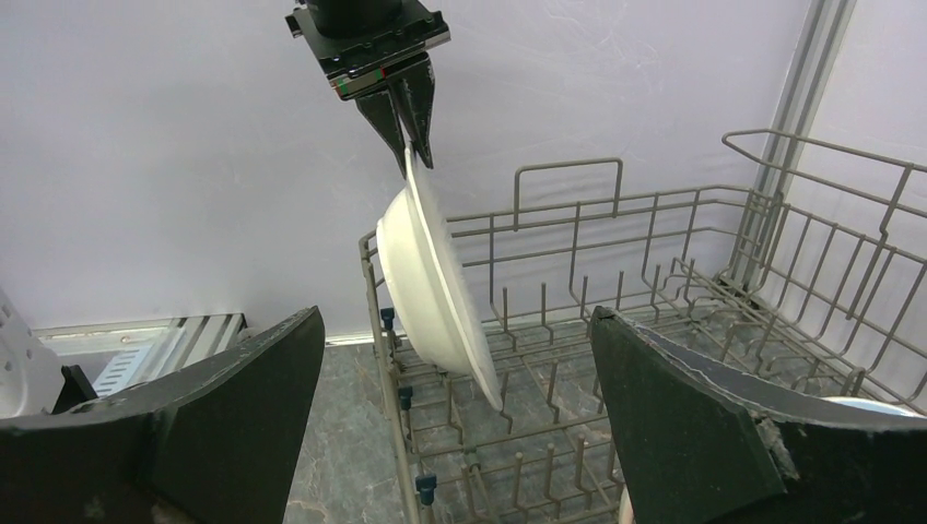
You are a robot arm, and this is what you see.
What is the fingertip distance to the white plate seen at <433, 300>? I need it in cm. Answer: 14.5 centimeters
